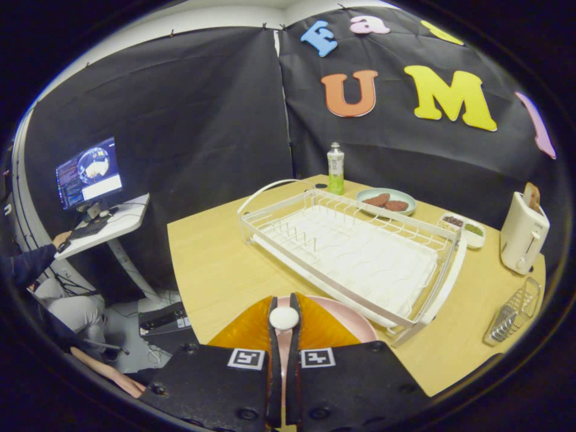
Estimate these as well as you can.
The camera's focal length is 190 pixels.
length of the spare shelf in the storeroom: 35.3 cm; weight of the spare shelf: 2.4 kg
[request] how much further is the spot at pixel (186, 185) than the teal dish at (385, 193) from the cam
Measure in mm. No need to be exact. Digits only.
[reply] 256
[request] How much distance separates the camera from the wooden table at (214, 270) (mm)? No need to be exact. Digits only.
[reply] 356
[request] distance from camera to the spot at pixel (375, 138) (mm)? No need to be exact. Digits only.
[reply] 759
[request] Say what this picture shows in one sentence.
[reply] A robot gripper reaches over a light wooden table holding a white dish rack, a bottle, a plate of food, a toaster and a grater.
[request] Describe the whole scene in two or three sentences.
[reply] A fisheye view shows a gripper with orange fingers in front of a light wooden table, where a white dish rack sits among a bottle, plates of food, a toaster and a metal grater. Dark curtains hang behind the table, with colourful letters on them at the upper right. On the left, a partly visible person sits by a small desk with a computer monitor.
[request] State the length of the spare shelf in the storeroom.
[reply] The spare shelf in the storeroom is 35.3 cm long.
